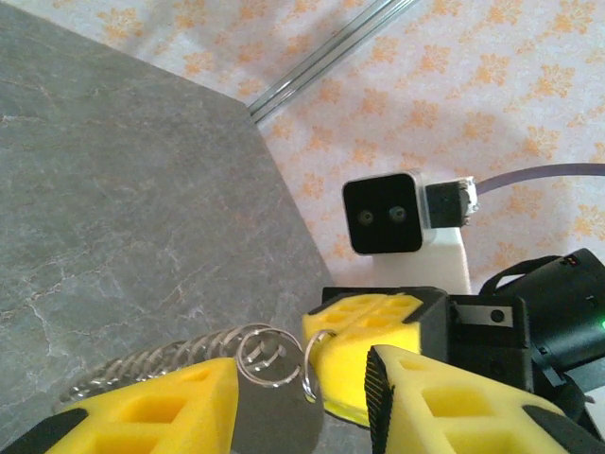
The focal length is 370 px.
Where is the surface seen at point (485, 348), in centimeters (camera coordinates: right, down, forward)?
(8.4, 5.4, 16.6)

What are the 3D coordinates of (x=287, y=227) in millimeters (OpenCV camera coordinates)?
(-18, -1, 653)

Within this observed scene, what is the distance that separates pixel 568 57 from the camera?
21.97 inches

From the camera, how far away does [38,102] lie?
0.356 metres

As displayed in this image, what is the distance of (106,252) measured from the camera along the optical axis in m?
0.339

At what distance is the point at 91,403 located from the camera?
2.64 inches

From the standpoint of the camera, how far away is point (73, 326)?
28.4cm

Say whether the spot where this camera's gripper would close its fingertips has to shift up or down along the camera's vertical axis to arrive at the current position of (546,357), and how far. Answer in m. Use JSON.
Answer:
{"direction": "down", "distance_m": 0.039}

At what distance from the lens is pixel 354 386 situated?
4.66 inches

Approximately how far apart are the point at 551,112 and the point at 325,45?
0.401 m

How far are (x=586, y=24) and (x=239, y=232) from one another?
59.5 centimetres

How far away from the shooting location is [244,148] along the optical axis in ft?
2.187

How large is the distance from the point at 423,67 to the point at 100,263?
60.1 centimetres

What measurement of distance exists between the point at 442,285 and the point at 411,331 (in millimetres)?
77

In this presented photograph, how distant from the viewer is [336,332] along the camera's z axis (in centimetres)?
13.2

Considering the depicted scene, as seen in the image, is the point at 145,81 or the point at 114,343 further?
the point at 145,81

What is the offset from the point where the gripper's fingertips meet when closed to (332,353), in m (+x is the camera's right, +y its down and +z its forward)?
(0.010, 0.006, 0.027)

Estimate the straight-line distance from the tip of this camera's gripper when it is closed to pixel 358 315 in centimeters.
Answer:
6.1

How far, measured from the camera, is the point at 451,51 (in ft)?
2.070

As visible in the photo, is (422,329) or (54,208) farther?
(54,208)

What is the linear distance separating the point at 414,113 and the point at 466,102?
8.6cm

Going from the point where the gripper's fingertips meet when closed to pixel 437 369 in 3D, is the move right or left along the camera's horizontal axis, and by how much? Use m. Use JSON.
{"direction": "right", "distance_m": 0.028}

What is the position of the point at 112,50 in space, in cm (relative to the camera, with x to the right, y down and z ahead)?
(-24.7, -23.7, 49.2)

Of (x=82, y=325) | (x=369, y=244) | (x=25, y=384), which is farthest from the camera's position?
(x=82, y=325)

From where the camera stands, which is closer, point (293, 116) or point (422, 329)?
point (422, 329)

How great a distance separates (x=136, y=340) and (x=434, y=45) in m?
0.646

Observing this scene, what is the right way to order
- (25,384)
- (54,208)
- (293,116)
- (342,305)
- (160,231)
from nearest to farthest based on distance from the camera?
1. (342,305)
2. (25,384)
3. (54,208)
4. (160,231)
5. (293,116)
